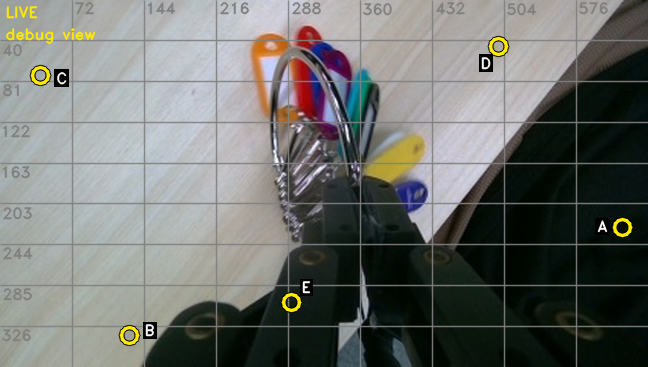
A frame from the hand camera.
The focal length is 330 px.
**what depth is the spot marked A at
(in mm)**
257 mm

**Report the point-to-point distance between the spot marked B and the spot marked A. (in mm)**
352 mm

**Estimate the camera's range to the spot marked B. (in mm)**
182 mm

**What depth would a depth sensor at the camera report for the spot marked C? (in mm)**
155 mm

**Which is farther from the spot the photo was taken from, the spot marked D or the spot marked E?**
The spot marked D

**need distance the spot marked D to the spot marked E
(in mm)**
209 mm

